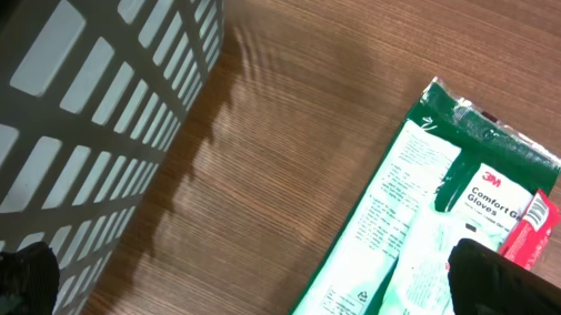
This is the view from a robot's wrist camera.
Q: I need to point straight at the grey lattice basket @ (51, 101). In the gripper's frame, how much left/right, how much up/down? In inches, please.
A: left: 2.7 in, up: 1.2 in
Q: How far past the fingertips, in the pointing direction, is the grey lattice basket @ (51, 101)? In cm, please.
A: approximately 4.0 cm
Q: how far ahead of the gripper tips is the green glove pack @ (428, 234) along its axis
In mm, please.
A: approximately 145 mm
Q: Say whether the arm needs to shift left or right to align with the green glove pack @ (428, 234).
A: right
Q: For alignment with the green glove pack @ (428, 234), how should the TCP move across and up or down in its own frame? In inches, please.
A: right: 5.1 in, down: 4.7 in
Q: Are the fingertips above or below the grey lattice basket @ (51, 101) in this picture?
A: below
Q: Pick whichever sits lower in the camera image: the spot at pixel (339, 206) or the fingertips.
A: the fingertips
